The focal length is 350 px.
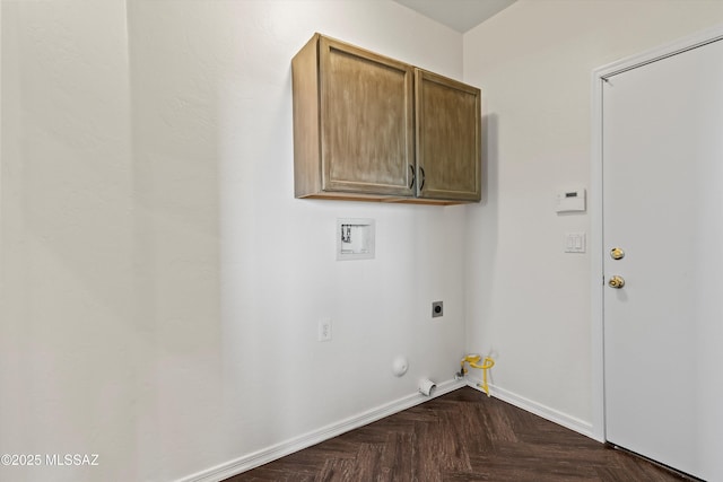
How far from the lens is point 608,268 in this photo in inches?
77.0

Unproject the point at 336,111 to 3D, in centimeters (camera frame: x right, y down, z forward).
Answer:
(-13, -67, 177)

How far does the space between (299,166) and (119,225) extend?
2.90 ft

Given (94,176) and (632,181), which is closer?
(94,176)

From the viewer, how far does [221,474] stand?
1729 mm

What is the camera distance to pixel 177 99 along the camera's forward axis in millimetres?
1618

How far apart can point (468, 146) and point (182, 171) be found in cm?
174

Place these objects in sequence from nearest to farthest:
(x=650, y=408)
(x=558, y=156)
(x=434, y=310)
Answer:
(x=650, y=408) < (x=558, y=156) < (x=434, y=310)

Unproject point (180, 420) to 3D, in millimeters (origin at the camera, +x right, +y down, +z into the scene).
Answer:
(-855, 847, 1628)

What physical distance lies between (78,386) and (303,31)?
206 cm

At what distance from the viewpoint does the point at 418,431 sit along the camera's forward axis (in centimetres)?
212

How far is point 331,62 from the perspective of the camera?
5.75 feet

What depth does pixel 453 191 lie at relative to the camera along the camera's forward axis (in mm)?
2252

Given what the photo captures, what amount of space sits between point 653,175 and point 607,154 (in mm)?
258

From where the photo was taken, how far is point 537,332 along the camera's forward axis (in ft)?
7.64

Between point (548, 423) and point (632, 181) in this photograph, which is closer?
point (632, 181)

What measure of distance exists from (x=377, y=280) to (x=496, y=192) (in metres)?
1.12

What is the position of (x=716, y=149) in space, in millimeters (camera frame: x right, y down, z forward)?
(1628, -419, 1583)

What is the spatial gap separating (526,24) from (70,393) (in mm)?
3253

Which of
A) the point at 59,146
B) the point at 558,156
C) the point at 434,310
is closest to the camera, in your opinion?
the point at 59,146

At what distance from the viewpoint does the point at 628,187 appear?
6.13 ft

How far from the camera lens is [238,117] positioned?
178cm
